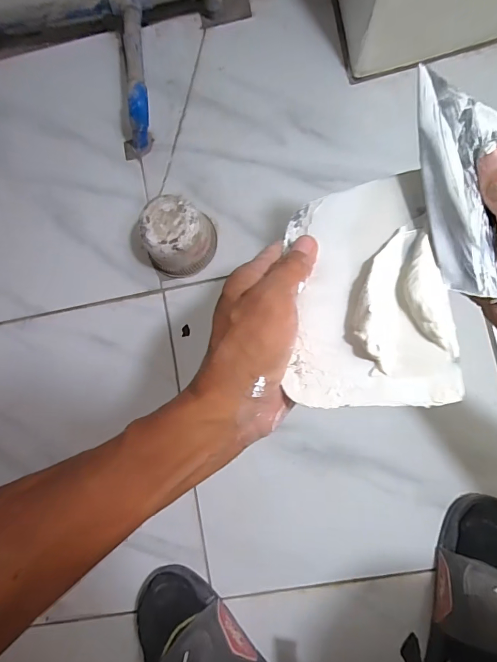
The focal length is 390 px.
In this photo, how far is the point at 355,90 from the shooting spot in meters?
0.514

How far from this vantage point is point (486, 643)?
0.383 m

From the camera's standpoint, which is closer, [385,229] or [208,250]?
[385,229]

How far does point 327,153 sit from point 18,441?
567 millimetres

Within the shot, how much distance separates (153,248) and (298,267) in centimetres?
27.1

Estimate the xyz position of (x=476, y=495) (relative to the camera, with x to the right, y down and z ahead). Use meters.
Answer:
(0.262, 0.189, 0.448)

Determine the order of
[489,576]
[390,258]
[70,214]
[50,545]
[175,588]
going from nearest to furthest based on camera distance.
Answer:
[50,545]
[390,258]
[489,576]
[175,588]
[70,214]

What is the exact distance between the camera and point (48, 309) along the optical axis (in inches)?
20.83

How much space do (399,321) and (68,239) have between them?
493 millimetres

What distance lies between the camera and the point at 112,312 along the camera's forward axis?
53.7cm

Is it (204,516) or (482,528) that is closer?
(482,528)

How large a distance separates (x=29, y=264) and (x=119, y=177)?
0.577ft

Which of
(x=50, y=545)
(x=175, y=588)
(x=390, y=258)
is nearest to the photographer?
(x=50, y=545)

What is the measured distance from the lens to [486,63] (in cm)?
49.4

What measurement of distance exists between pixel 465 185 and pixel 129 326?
0.421m

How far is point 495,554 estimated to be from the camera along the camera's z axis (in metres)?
0.415

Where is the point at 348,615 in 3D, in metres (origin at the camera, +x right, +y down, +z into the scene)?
(0.120, 0.339, 0.464)

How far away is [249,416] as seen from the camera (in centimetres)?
21.1

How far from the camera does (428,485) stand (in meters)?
0.471

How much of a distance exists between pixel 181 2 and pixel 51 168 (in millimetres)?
287

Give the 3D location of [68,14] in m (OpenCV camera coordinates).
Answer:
(-0.239, -0.423, 0.519)

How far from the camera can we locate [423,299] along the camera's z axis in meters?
0.194

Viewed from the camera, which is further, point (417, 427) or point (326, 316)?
point (417, 427)
